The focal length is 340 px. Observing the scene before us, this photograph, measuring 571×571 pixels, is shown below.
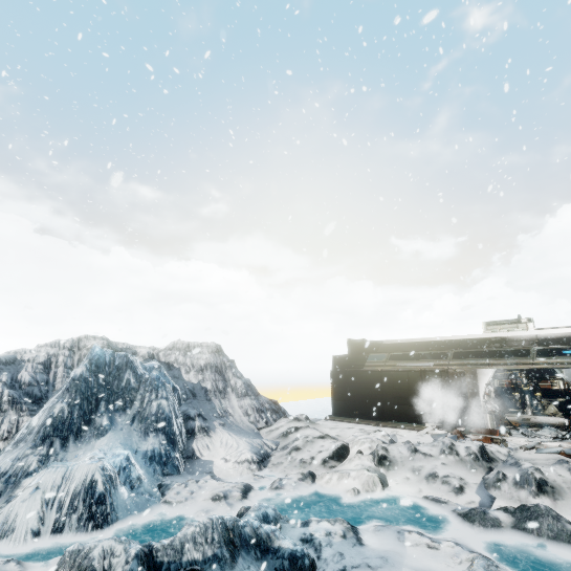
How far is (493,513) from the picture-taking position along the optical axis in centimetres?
893

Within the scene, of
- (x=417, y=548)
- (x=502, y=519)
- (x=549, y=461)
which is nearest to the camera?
(x=417, y=548)

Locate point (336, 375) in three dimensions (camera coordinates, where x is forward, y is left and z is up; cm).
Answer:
(2099, -325, -571)

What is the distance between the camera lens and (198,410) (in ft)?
58.1

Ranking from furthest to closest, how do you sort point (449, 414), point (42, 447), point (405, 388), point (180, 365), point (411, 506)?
1. point (180, 365)
2. point (405, 388)
3. point (449, 414)
4. point (42, 447)
5. point (411, 506)

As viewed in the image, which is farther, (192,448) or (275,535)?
(192,448)

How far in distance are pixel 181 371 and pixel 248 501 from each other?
10922 mm

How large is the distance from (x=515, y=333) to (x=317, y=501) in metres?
13.4

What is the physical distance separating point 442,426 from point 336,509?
7831 mm

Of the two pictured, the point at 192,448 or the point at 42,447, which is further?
the point at 192,448

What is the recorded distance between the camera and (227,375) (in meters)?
20.8

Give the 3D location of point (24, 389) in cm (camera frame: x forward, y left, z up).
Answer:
(1608, 1210, -488)

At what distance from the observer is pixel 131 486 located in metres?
11.1

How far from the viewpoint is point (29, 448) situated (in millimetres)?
12354

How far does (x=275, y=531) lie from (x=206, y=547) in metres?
1.69

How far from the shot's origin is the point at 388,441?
14.2 metres

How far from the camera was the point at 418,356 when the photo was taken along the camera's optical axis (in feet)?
79.5

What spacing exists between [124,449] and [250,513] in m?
6.95

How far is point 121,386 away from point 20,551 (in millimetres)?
8223

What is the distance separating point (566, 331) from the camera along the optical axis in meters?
15.7

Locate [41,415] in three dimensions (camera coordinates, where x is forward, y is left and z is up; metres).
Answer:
(13.95, 9.83, -5.29)

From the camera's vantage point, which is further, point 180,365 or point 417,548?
point 180,365

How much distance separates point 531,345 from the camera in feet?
52.0
